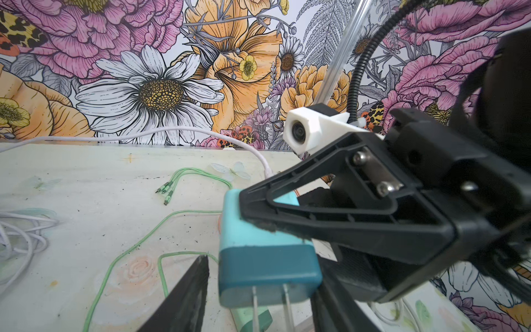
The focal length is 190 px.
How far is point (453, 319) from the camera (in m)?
0.37
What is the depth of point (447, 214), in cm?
7.0
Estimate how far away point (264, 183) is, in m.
0.09
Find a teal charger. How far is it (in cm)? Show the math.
Position in the image: (266, 259)
Endpoints: (220, 248), (314, 248)
Span in pixels = 314 - 220 = 94 px
True span ~ 4.0 cm
Distance = focal length * true span / span in pixels = 190 * 4.0 / 94 = 8.1 cm
